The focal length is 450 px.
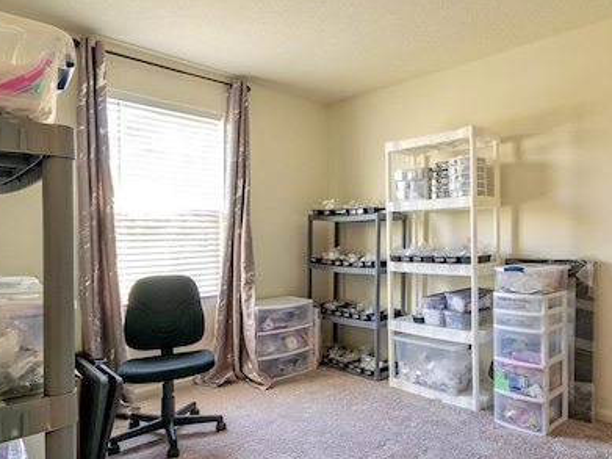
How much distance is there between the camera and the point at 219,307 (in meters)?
3.68

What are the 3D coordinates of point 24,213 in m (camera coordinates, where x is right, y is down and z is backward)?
(-1.66, -0.09, -3.03)

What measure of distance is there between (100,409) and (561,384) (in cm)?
255

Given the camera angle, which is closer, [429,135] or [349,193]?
[429,135]

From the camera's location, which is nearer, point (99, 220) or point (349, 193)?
point (99, 220)

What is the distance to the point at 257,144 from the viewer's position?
4038mm

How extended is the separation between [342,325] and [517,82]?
2.55 metres

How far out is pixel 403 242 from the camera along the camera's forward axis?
3.76m

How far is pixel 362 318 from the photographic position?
3.64m

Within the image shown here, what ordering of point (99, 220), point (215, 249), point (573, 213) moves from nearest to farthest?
point (573, 213) < point (99, 220) < point (215, 249)

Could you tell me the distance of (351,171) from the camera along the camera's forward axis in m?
4.29

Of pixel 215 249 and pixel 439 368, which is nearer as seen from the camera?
pixel 439 368

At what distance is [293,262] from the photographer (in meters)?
4.26

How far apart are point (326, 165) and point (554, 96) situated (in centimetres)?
227

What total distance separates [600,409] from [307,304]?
2299 mm

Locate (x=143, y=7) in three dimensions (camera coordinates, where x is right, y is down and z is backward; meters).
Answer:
(-0.89, -1.25, -2.75)

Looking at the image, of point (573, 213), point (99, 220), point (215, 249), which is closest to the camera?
point (573, 213)

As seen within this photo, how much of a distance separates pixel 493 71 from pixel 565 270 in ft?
5.07

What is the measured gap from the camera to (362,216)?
367 cm

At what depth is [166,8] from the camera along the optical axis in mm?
2747

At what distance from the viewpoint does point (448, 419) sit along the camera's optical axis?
2.67 m

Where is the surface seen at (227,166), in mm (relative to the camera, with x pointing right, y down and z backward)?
(-599, -499, -3782)

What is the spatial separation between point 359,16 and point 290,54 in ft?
2.47
